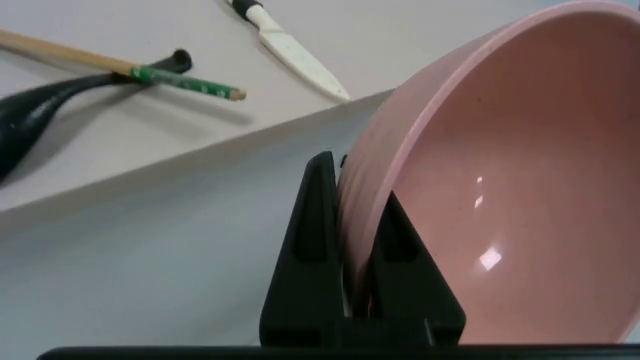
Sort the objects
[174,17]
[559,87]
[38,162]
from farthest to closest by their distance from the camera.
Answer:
[174,17] > [38,162] > [559,87]

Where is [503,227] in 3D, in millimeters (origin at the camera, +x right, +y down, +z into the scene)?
(90, 21, 159)

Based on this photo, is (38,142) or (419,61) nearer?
(38,142)

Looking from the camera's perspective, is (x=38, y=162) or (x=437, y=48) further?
(x=437, y=48)

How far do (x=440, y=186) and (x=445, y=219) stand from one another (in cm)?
1.7

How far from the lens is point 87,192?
0.187 meters

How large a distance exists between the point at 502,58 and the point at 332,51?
9.33 inches

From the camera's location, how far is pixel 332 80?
11.04 inches

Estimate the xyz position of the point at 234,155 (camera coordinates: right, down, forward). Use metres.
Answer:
(-0.061, -0.022, 0.240)

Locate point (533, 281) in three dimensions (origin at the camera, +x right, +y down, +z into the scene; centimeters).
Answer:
(10.2, 4.6, 15.4)

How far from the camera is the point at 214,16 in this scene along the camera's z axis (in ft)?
1.090

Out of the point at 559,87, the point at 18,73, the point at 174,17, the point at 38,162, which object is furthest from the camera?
the point at 174,17

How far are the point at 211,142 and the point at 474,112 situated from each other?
0.157 meters

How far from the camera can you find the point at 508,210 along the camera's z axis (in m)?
0.157

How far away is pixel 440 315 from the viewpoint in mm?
66

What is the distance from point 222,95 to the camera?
0.211 meters

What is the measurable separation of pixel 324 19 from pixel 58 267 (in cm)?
34.7

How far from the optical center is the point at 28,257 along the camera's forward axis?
8.13 inches

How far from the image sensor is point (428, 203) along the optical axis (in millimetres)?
151

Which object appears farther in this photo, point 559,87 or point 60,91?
point 60,91

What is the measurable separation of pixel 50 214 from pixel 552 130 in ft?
0.853

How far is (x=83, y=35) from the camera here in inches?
10.50
